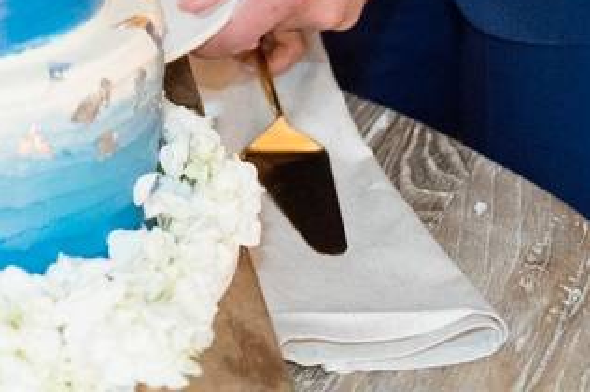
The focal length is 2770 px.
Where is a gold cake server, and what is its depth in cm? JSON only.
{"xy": [297, 174], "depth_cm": 161.8}
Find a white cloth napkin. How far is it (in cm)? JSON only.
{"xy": [379, 258], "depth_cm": 154.4}
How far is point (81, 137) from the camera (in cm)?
130.0
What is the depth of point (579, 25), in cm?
174.3
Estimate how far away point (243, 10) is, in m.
1.577
